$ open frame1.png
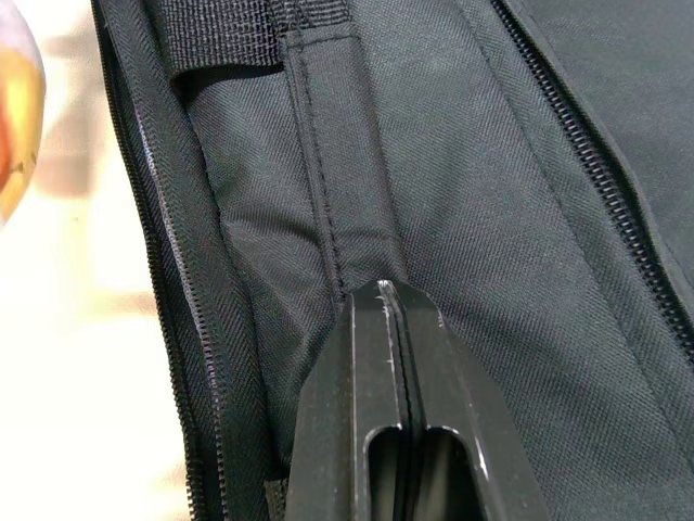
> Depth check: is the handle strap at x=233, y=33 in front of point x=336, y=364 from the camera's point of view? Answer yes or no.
No
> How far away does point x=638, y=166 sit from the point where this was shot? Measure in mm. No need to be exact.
104
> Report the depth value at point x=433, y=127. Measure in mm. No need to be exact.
103
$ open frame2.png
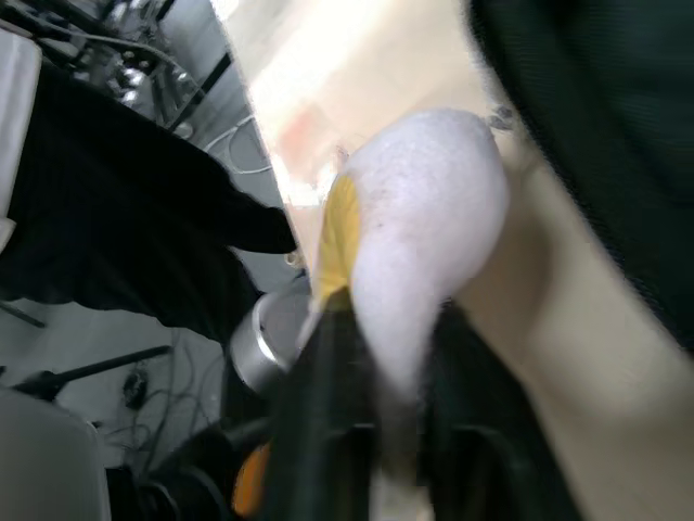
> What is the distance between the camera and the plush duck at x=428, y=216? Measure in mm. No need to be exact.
71
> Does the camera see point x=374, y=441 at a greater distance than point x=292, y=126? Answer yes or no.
No
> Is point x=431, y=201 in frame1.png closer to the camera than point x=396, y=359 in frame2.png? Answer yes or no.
No
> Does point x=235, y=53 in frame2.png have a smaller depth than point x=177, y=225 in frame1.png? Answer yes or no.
No
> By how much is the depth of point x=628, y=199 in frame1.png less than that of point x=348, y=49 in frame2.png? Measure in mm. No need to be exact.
102
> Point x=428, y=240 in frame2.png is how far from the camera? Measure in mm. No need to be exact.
71
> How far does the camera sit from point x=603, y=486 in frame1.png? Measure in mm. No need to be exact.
81
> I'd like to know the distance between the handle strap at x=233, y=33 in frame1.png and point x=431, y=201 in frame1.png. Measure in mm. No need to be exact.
64
